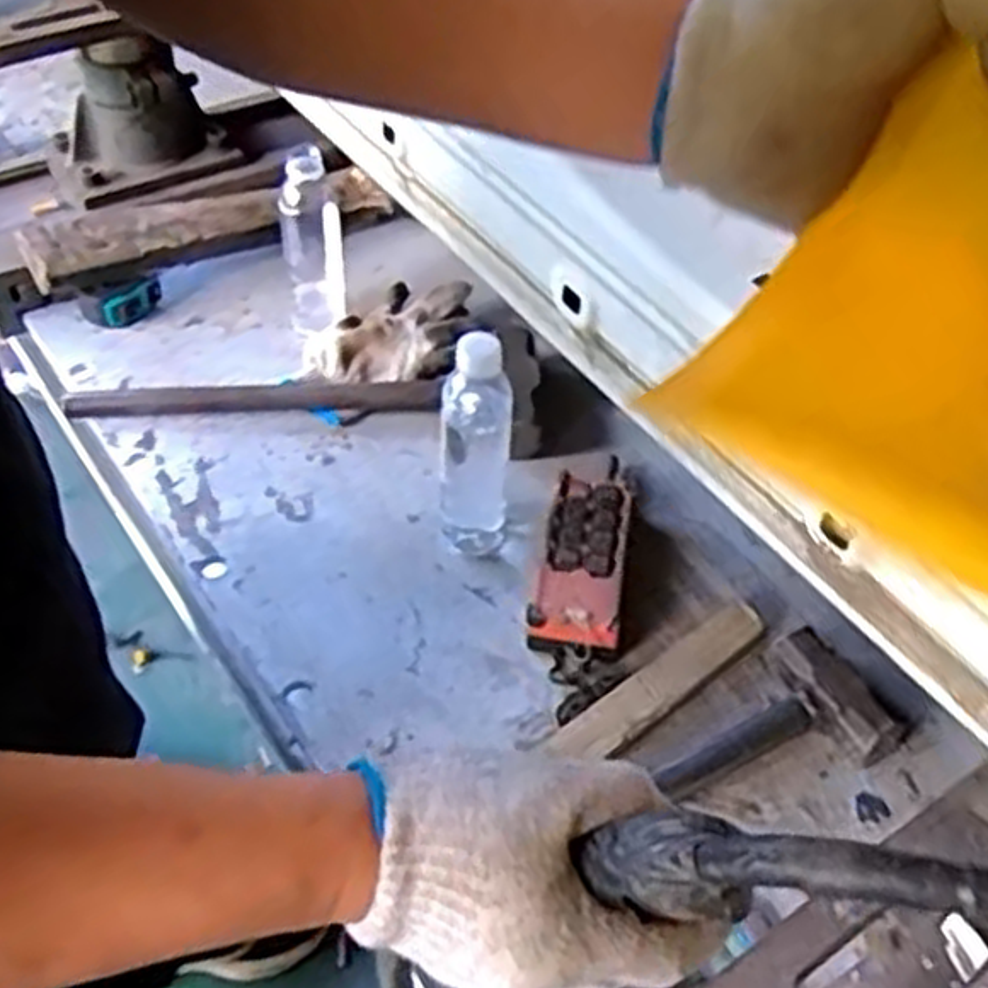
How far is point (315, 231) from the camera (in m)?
1.10
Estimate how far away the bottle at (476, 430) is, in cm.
93.4
